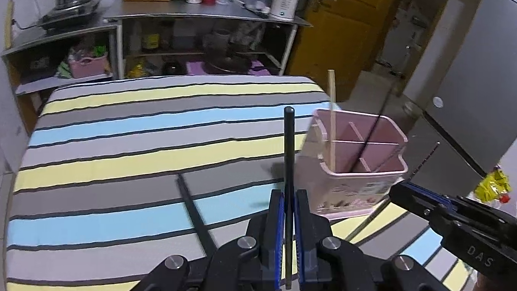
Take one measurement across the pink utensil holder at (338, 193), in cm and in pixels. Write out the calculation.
True span: about 16.9 cm
Edges: (345, 217), (357, 112)
Span in pixels = sqrt((357 - 345)^2 + (217 - 112)^2) = 106 px
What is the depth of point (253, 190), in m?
0.35
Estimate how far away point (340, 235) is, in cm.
32.9
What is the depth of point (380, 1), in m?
1.59
